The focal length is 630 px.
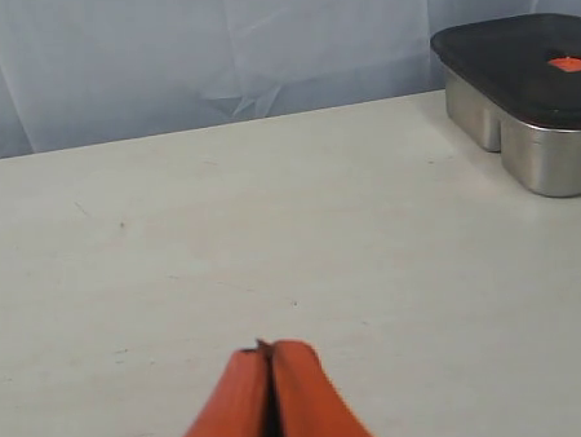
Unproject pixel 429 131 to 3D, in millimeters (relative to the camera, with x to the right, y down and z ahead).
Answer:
(139, -87, 645)

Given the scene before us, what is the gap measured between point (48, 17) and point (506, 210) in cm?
49.3

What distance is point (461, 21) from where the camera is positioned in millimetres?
725

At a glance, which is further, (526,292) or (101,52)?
(101,52)

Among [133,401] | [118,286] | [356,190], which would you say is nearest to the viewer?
[133,401]

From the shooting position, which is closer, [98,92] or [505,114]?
[505,114]

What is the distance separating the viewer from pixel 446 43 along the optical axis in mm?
632

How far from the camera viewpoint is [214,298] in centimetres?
44.8

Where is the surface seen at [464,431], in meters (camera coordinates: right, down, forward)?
(0.092, 0.112, 0.341)

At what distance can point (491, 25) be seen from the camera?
2.174 feet

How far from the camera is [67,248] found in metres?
0.52

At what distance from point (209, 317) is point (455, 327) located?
0.16 meters

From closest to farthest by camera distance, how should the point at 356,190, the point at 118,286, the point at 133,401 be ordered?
the point at 133,401, the point at 118,286, the point at 356,190

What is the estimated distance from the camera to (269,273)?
18.40 inches

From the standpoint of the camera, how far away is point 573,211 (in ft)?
1.66

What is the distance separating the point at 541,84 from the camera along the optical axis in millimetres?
526

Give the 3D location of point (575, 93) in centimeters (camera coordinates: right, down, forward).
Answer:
(22.0, -9.7, 50.6)

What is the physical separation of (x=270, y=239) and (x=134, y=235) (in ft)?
0.38

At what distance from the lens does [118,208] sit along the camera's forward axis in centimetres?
56.3

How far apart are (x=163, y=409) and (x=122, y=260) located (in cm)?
16.1

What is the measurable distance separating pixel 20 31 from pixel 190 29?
7.00 inches

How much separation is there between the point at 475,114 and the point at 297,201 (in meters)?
0.19

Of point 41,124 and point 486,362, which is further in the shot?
point 41,124
